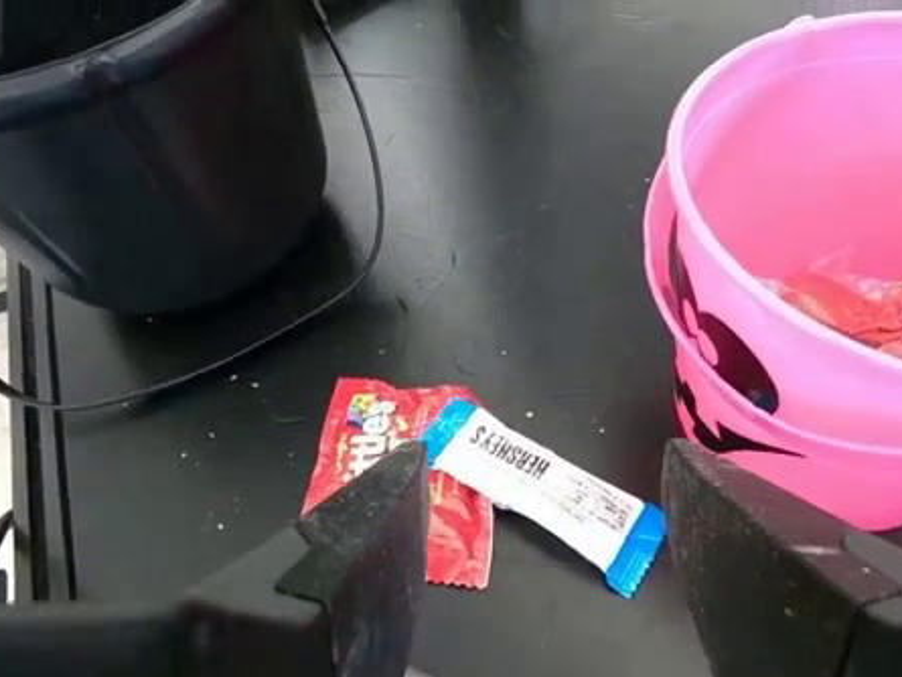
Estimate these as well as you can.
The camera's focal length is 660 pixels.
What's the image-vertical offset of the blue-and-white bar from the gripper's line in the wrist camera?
Down 71mm
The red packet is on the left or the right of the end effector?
Left
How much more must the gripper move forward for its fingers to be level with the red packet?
Roughly 137mm
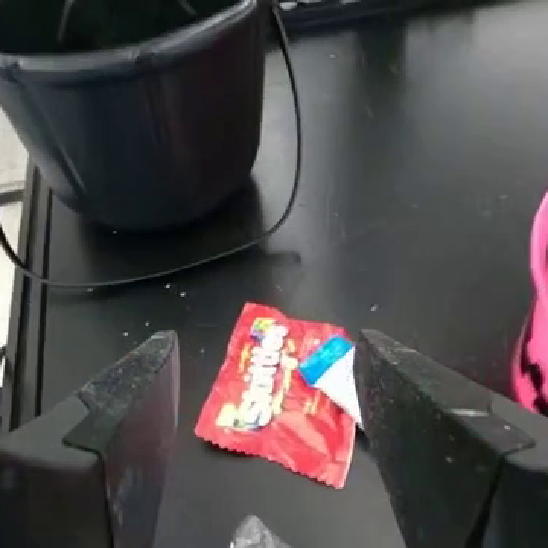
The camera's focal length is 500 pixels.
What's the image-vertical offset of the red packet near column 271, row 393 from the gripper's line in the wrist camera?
Down 85mm
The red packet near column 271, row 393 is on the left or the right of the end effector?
Right
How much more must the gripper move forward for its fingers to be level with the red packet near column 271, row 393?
Roughly 109mm
